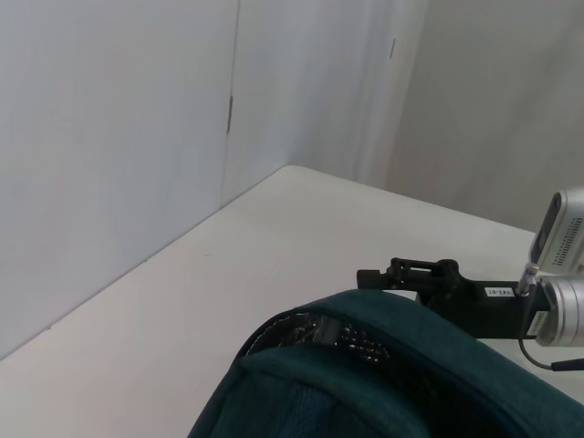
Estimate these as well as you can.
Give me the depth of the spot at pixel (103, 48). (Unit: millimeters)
420 millimeters.
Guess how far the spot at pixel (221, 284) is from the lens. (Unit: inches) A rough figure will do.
22 inches.
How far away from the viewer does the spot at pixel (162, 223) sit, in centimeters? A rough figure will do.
59 centimeters.
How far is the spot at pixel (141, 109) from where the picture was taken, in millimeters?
487 millimeters.
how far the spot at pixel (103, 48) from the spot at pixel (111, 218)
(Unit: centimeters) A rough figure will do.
15 centimeters.
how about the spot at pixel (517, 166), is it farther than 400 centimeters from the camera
No.
